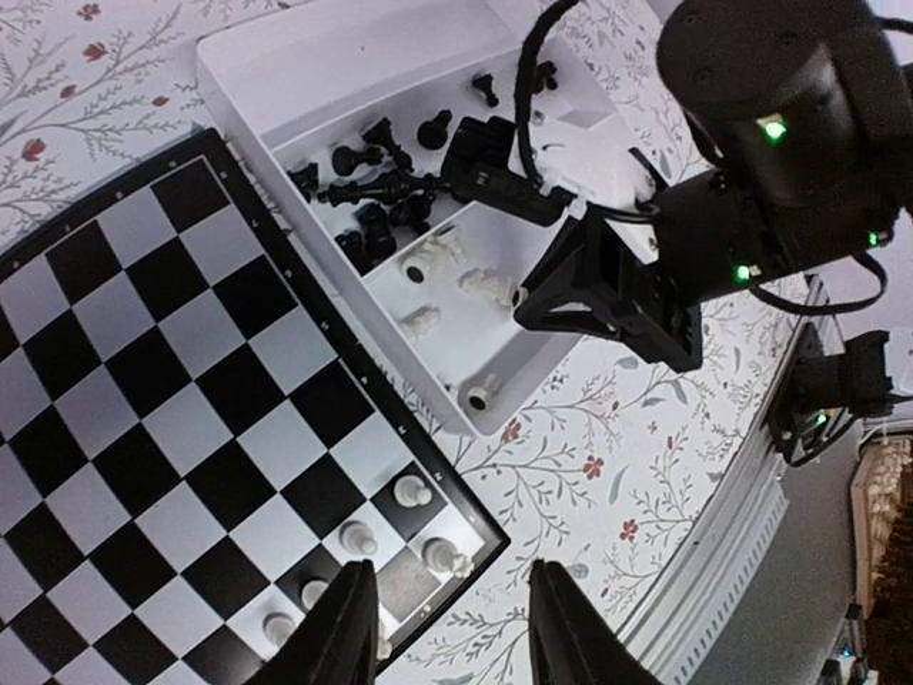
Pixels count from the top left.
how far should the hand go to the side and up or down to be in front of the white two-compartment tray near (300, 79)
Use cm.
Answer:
9.6 cm to the left / 11.7 cm up
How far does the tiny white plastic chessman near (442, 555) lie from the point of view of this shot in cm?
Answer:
23.0 cm
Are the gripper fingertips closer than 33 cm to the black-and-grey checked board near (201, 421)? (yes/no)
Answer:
yes
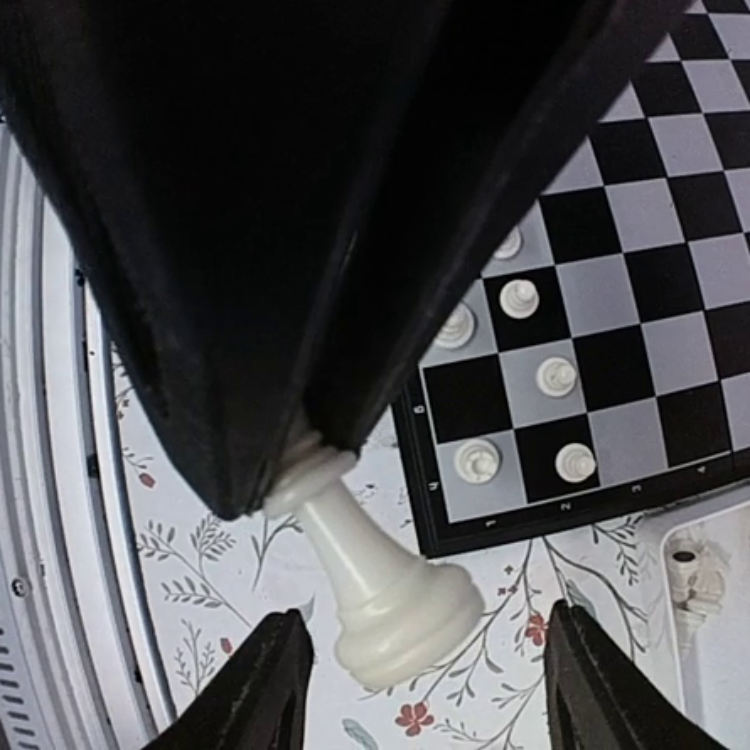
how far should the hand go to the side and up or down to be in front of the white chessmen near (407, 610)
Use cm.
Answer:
0.2 cm to the left / 3.4 cm up
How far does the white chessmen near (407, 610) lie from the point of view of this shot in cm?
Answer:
6.1 cm
